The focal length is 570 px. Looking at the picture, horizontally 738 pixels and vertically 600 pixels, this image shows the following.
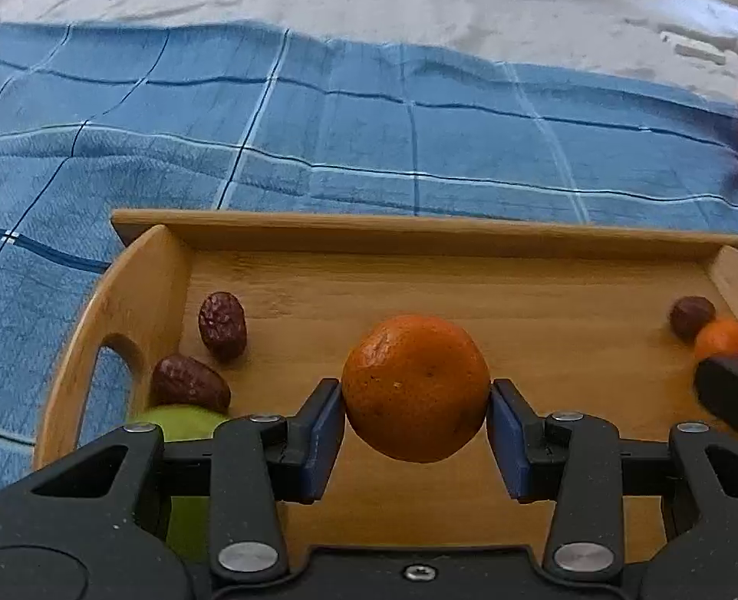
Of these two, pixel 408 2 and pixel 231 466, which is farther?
pixel 408 2

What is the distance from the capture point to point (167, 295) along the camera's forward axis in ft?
0.790

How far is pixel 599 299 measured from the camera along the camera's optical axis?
28.0 cm

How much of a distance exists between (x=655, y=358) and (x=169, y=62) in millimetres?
413

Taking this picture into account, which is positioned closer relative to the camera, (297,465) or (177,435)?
(297,465)

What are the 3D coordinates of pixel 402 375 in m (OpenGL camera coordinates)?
(0.008, -0.019, -0.141)

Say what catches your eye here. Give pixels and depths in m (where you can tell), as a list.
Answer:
- wooden tray (499, 299): 0.272 m
- date (693, 314): 0.256 m
- small orange (726, 341)
- green fruit (177, 430)
- orange mandarin (416, 387): 0.139 m

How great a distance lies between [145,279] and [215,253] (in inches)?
1.86

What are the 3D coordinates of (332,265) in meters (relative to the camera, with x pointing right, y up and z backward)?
(-0.018, 0.017, -0.276)

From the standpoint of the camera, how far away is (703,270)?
311 mm

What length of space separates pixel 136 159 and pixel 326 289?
0.476ft

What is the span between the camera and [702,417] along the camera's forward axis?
0.229 metres

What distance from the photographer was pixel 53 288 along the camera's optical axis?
247 mm

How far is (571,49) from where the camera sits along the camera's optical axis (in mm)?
623

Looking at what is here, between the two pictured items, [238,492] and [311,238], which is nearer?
[238,492]

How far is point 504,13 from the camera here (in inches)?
27.28

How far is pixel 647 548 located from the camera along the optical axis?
0.591ft

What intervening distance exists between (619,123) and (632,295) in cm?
24.1
